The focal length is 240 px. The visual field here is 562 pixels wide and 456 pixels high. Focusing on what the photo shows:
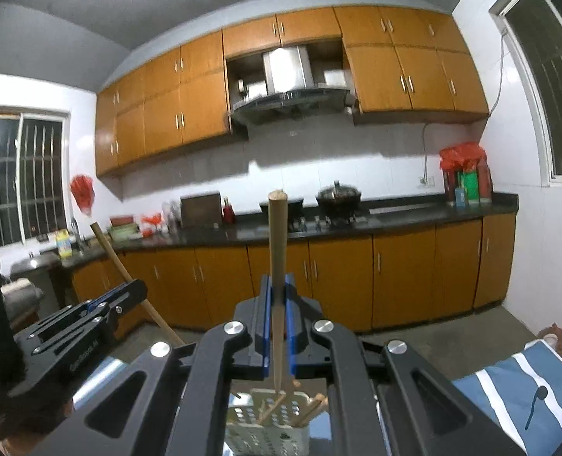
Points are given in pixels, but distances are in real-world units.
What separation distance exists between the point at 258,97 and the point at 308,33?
2.261ft

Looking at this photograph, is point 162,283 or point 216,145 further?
point 216,145

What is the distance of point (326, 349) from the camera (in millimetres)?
73

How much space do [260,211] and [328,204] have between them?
664mm

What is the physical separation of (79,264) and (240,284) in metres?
1.22

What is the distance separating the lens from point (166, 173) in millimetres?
2149

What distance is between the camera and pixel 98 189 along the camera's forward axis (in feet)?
6.47

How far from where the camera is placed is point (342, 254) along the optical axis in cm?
137.1

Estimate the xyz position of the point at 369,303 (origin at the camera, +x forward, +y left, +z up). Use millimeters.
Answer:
(1398, -571, -486)

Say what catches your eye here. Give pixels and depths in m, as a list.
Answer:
- perforated holder [269,426]: 0.223 m

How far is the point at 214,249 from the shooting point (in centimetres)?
151.8

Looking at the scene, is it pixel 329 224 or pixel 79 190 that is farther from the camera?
pixel 79 190

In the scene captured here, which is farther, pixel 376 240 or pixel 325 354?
pixel 376 240

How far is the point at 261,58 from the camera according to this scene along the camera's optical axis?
1.54 meters

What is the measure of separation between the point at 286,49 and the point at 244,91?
21.21 inches

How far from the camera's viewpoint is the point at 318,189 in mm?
1890

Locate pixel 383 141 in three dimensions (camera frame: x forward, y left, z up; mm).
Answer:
(1720, -835, 703)

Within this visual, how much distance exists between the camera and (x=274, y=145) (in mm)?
1902
